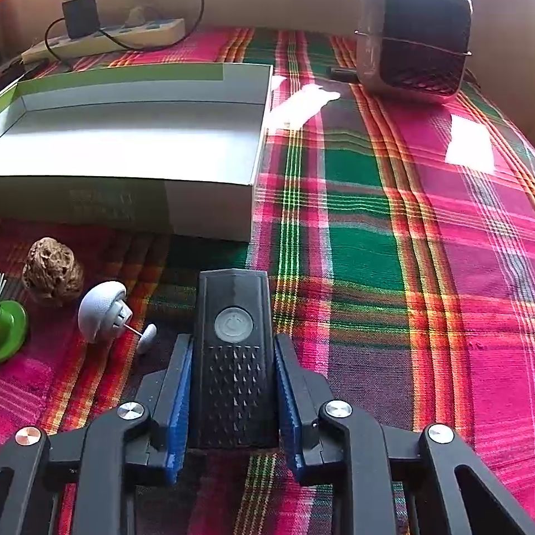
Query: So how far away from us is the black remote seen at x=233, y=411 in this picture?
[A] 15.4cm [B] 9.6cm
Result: [B] 9.6cm
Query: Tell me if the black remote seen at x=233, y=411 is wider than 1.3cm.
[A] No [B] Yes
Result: [B] Yes
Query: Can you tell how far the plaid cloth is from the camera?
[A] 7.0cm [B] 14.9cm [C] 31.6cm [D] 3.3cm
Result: [B] 14.9cm
